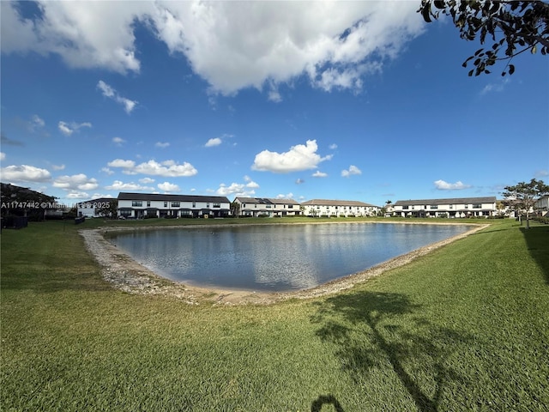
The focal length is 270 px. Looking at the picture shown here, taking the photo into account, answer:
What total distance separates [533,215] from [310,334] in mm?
62091

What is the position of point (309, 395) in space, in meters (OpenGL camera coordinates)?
(0.49, -2.66, -3.72)

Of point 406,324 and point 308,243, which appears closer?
point 406,324

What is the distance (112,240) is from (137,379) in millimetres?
36567

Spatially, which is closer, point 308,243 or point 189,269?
point 189,269

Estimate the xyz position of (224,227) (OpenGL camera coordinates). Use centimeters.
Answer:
(-1139, -497, -6022)

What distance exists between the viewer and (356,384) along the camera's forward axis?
153 inches

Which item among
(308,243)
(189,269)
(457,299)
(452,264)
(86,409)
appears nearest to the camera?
(86,409)

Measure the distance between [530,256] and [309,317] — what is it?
9.59 metres

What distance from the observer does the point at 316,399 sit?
12.0ft

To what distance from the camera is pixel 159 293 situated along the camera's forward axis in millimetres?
10953

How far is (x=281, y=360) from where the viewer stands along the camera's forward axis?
4.57 m

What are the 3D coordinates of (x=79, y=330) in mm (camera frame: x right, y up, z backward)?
(-4374, -2778, -5945)

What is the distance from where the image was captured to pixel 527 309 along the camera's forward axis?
17.9 feet

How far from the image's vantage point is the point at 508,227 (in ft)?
106

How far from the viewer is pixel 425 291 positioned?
7.89 meters

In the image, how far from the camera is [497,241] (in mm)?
17281

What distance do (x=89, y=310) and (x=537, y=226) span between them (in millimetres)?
35852

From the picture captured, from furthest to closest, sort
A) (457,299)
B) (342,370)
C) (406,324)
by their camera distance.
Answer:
(457,299) → (406,324) → (342,370)

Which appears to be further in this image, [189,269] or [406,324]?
[189,269]

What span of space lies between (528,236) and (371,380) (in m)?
19.8

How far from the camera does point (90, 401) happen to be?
3.66 metres

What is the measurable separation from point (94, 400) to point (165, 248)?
26.6m
